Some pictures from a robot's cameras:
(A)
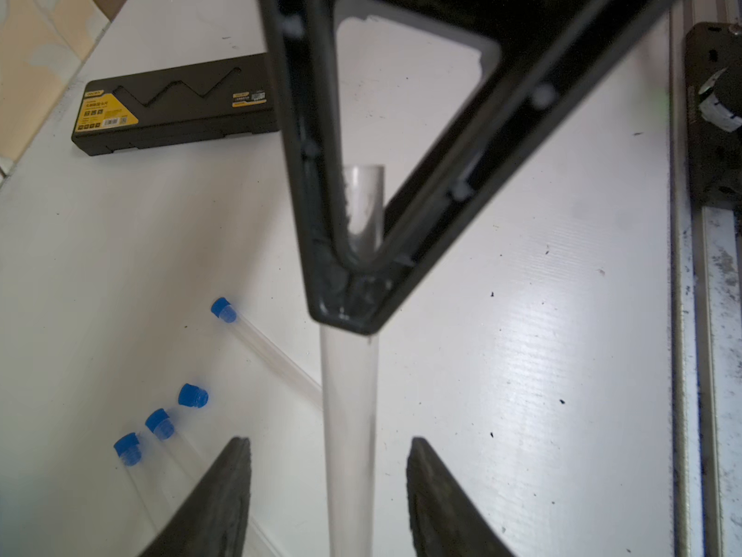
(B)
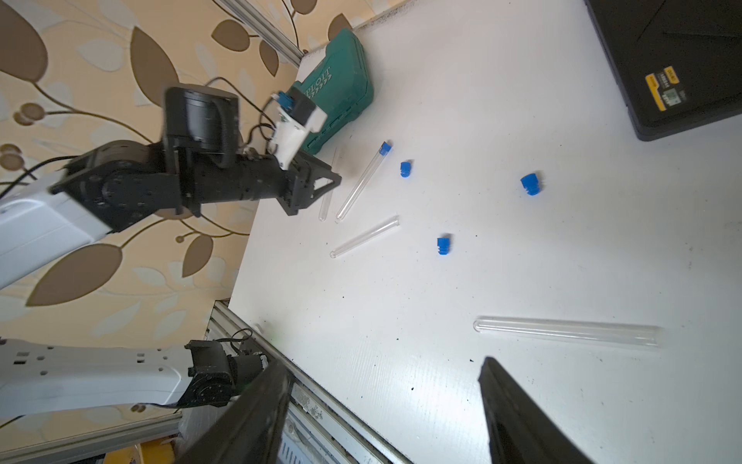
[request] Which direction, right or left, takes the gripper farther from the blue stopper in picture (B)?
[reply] Left.
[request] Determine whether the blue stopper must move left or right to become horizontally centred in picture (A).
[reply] Right.
